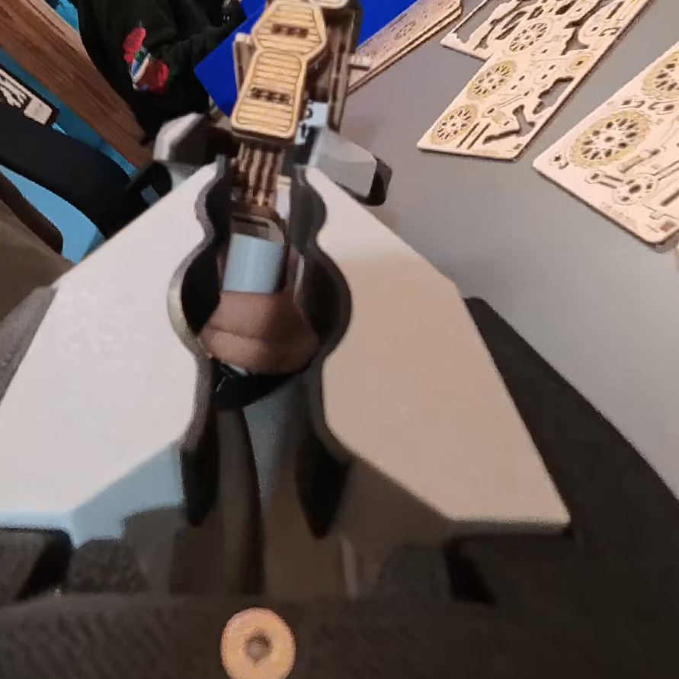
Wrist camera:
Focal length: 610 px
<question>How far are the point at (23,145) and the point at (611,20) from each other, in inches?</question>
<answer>Approximately 45.2 in.</answer>
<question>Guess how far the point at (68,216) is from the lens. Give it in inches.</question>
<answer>107.9 in, roughly.</answer>
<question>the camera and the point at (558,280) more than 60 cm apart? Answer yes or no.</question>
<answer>no</answer>
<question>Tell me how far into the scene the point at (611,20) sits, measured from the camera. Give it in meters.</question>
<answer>0.322 m.</answer>
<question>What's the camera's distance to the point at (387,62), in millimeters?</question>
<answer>Somewhere near 516 mm.</answer>
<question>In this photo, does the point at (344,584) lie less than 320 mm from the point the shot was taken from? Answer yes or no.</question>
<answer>yes</answer>
